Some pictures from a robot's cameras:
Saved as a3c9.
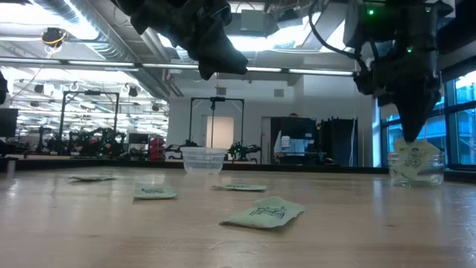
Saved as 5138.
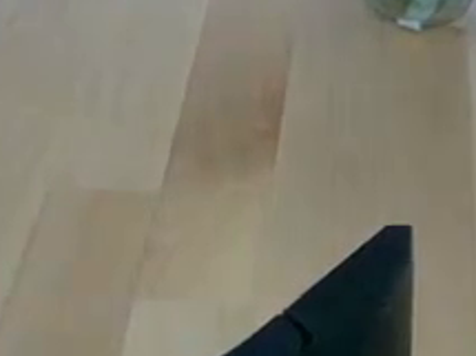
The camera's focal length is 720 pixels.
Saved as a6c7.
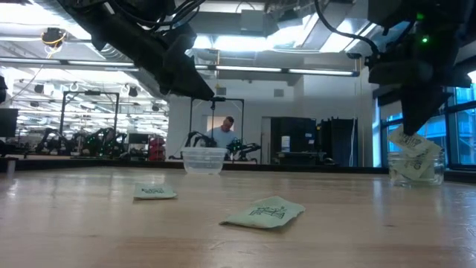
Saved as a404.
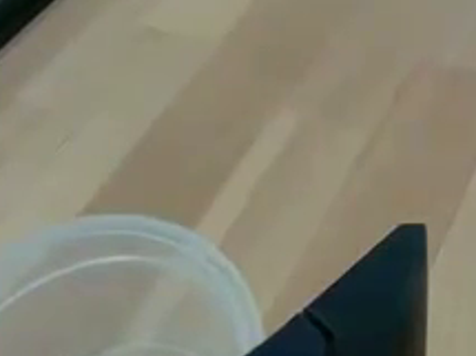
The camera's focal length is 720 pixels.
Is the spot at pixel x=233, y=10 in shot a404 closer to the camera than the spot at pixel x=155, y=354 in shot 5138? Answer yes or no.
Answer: no
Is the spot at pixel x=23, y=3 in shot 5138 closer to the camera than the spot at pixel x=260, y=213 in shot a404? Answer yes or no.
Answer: no
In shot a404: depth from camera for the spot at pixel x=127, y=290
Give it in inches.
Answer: 10.4 inches
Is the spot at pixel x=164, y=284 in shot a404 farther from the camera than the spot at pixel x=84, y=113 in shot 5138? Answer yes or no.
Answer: no
